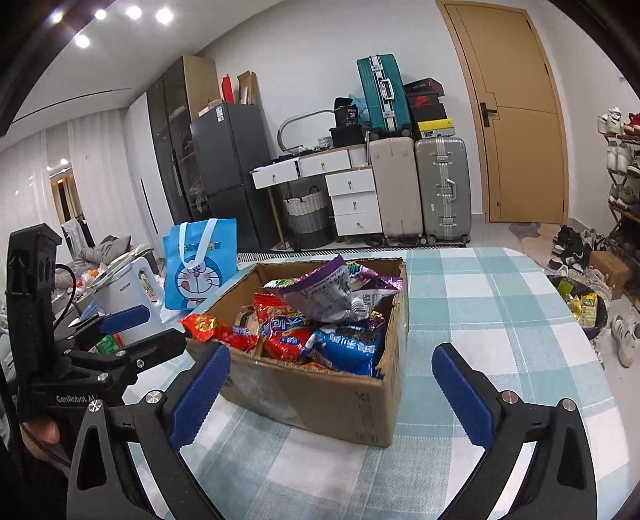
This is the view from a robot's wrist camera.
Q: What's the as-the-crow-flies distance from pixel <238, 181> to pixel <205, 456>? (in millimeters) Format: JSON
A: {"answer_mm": 2111}
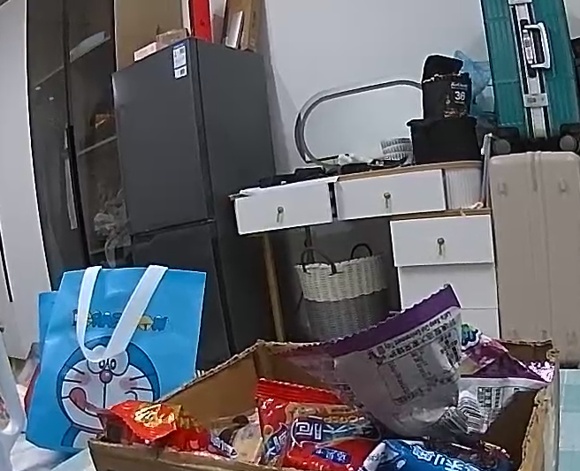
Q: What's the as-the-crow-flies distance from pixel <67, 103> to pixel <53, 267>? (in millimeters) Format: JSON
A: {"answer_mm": 910}
